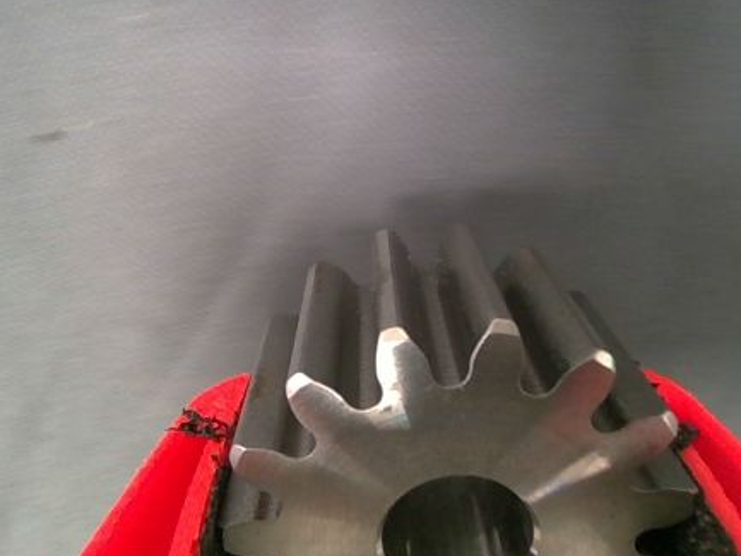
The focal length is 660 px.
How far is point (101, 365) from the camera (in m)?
0.112
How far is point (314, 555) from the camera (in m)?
0.070
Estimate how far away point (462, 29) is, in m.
0.098
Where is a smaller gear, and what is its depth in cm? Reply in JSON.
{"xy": [456, 498], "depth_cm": 7.8}
